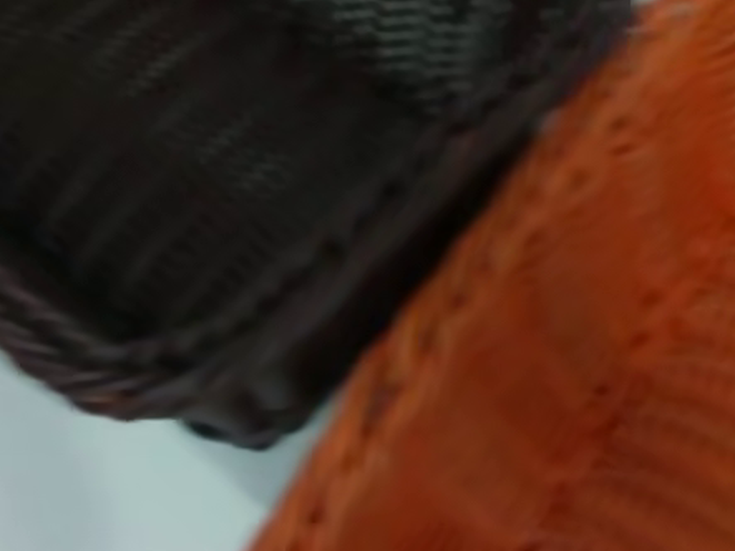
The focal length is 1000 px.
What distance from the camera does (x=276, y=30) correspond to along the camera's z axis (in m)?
0.392

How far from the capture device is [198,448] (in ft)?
1.042

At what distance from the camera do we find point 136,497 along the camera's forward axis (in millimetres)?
312

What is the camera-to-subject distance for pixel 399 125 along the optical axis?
36.2 centimetres

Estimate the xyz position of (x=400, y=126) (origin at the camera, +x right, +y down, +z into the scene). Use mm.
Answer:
(12, -54, 362)

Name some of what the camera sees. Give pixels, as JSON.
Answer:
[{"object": "brown basket", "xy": [209, 136]}, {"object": "orange basket", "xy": [639, 367]}]

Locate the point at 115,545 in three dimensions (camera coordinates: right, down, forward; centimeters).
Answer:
(-7.5, 8.1, 30.4)

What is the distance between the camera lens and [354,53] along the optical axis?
37.7 centimetres

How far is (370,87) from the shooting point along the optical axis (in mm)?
373

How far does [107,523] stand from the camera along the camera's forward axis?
1.010 feet

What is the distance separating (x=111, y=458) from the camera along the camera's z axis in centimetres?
31.9
